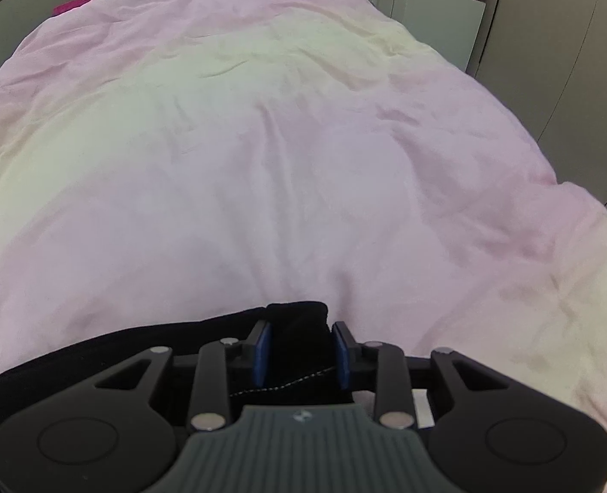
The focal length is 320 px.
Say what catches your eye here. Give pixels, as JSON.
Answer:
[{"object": "pants", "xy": [297, 320]}]

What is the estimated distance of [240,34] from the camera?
356 millimetres

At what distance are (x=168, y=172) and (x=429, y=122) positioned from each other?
229 mm

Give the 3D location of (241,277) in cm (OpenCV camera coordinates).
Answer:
(-3.8, 1.8, 19.3)

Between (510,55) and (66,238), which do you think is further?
(510,55)

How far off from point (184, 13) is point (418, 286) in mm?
514

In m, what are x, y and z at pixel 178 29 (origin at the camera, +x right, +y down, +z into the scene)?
(-0.182, -0.317, 0.366)

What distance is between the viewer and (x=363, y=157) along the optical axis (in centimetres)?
25.4

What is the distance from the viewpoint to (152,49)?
34.6 centimetres

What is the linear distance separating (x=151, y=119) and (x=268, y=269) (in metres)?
0.188

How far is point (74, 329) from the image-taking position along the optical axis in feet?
0.524

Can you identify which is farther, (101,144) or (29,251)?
(101,144)

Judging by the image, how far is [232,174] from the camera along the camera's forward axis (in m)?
0.225

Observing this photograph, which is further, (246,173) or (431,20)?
(431,20)

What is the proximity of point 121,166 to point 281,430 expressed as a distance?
9.76 inches

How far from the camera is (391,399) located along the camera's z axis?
65 mm

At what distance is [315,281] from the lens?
0.651 feet

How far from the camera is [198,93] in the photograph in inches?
11.01
